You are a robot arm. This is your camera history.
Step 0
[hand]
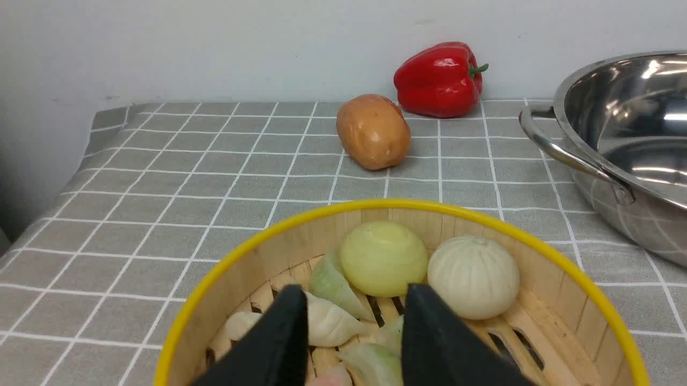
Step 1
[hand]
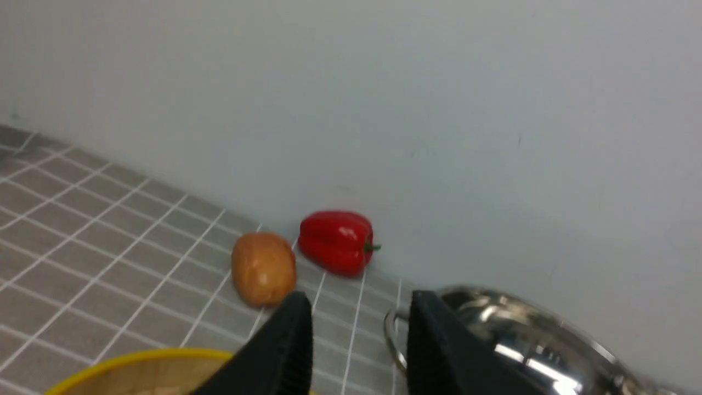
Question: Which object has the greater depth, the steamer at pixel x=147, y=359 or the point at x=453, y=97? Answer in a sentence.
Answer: I think the point at x=453, y=97.

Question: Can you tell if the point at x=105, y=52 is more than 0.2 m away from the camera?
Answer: Yes

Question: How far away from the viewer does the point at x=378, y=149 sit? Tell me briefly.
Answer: Roughly 0.520 m.

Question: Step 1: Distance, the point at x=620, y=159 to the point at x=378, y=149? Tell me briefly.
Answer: roughly 0.250 m

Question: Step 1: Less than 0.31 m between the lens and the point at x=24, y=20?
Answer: No

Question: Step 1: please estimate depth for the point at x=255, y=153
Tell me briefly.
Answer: Around 0.528 m.

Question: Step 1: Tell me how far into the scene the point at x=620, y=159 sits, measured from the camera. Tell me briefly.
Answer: Somewhere near 0.516 m.

